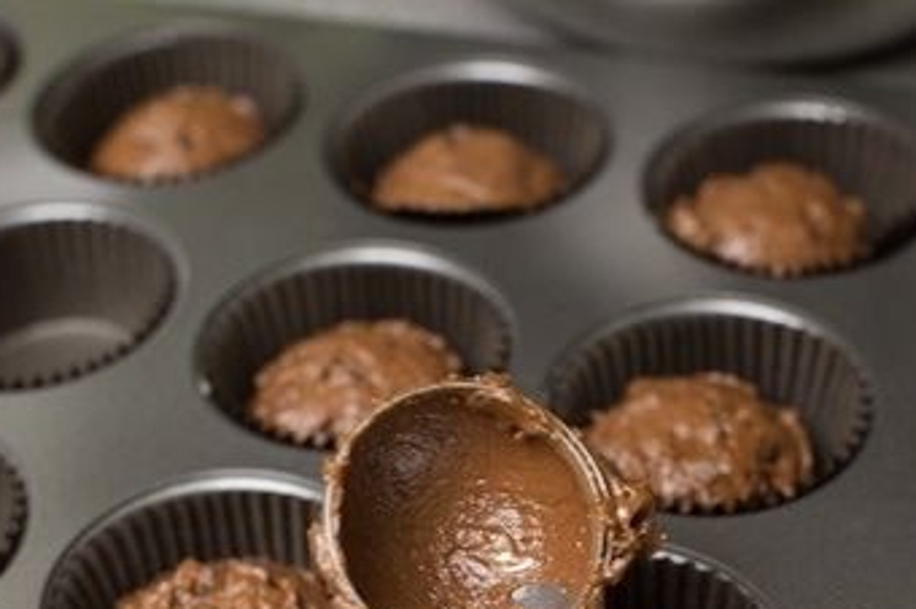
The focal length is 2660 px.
**Question:** How far is it from the scoop of chocolate batter at (472, 524) over to the spot at pixel (542, 335)? (Unit: centimeters)
**Answer:** About 10 centimeters.

**Question:** Check which of the spot at pixel (459, 348) and the scoop of chocolate batter at (472, 524) is farther from the camera.
**Answer:** The spot at pixel (459, 348) sits farther back.

**Question:** Which has more distance from the camera: the spot at pixel (25, 60) or the spot at pixel (542, 335)?
**Answer:** The spot at pixel (25, 60) lies farther out.

**Question:** Depth to the spot at pixel (136, 36), please. (Unit: centimeters)
**Answer:** 68 centimeters.

